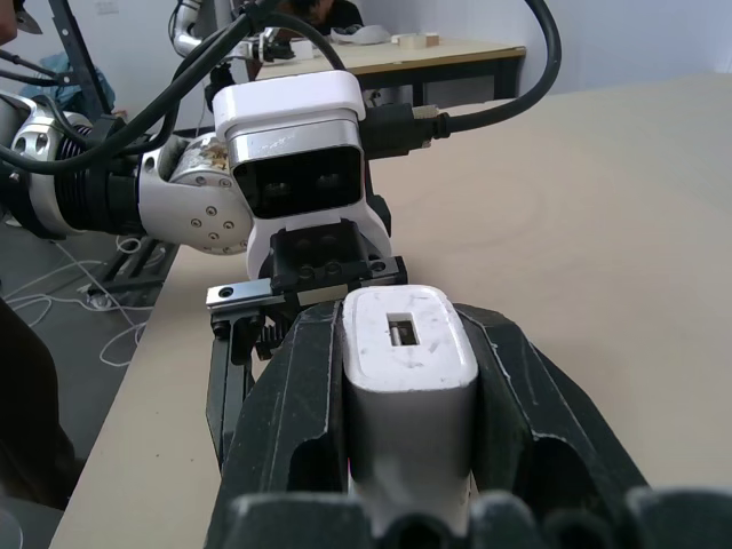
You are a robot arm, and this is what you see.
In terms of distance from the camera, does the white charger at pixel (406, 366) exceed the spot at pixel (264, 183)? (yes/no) no
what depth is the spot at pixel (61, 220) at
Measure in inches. 9.7 in
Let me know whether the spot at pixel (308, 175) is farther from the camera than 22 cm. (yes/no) no
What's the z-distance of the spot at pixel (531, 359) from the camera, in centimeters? 6.9 cm
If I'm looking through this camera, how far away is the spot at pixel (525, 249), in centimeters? 31.2 cm
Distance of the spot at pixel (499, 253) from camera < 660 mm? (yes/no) yes
